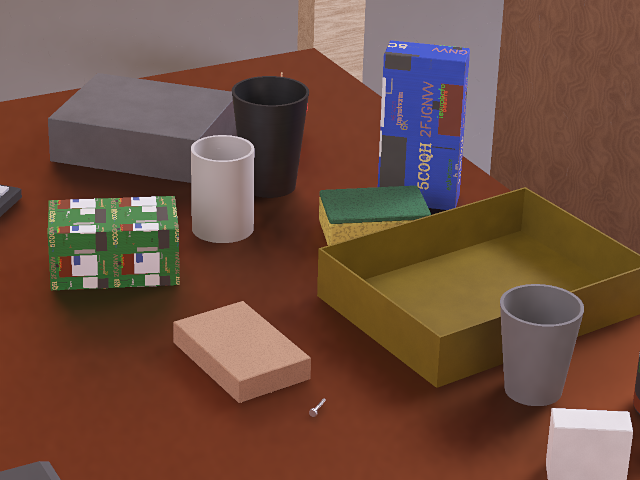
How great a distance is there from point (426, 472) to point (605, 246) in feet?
1.254

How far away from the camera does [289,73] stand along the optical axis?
7.006ft

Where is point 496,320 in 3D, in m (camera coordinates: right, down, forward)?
(0.159, 0.073, 1.503)

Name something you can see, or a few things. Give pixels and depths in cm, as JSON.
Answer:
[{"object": "mug", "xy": [222, 188], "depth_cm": 169.7}, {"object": "box", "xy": [588, 445], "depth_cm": 135.3}]

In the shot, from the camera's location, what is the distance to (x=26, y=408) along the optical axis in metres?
1.450

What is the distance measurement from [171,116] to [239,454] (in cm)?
58.2

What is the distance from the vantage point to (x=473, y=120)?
3682mm

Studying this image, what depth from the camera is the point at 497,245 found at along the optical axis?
1.731 m

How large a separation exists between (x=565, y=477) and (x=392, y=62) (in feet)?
1.788

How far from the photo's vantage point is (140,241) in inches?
63.67

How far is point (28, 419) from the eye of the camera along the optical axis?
1.435 meters

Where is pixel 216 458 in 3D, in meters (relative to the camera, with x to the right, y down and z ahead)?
(-0.086, 0.183, 1.392)

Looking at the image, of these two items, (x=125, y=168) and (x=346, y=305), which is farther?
(x=125, y=168)

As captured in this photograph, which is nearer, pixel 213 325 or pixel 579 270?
pixel 213 325

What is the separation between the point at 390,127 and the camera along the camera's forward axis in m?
1.773

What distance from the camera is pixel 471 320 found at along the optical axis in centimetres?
159.5

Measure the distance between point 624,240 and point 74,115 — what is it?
30.35 inches

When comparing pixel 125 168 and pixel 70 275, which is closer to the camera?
pixel 70 275
